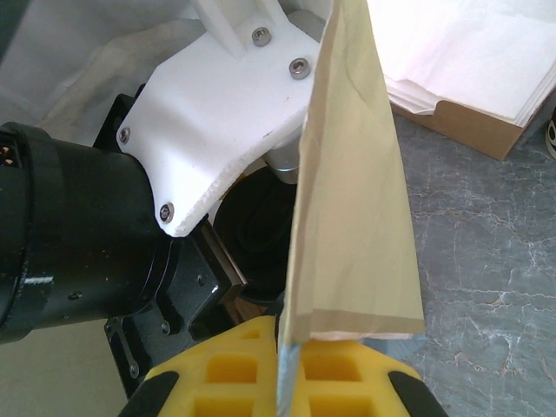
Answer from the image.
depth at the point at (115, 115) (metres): 0.12
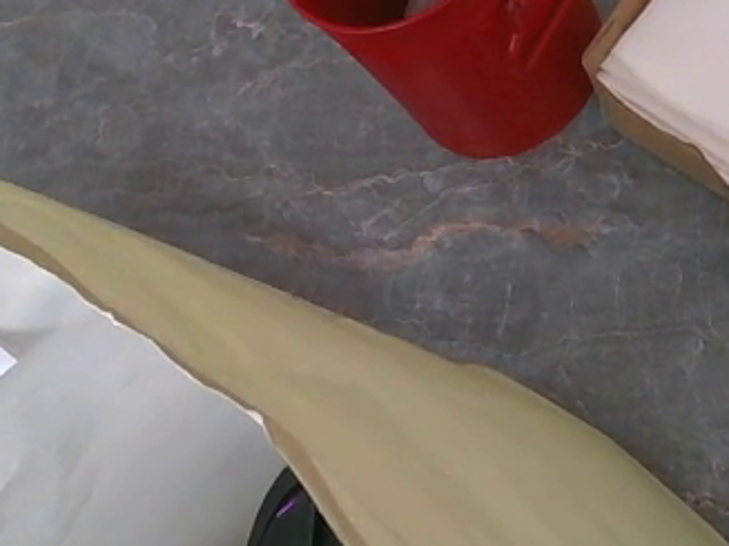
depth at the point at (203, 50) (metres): 0.49
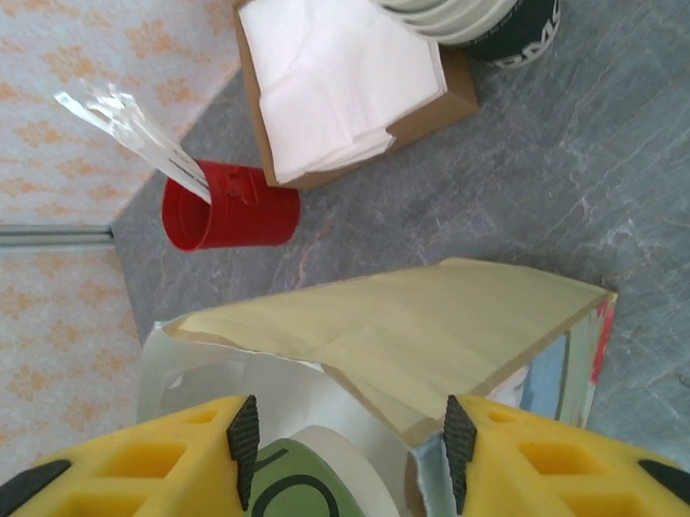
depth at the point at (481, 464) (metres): 0.07
